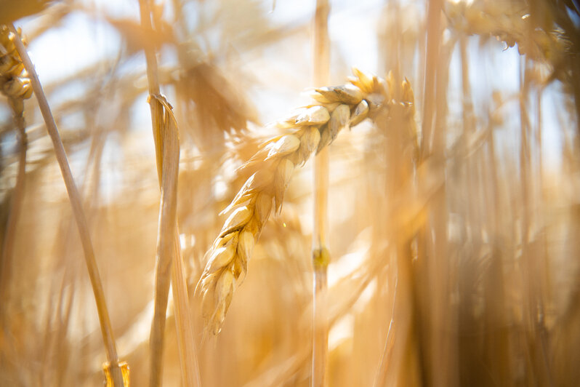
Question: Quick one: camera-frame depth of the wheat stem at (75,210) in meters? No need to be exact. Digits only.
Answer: 0.12

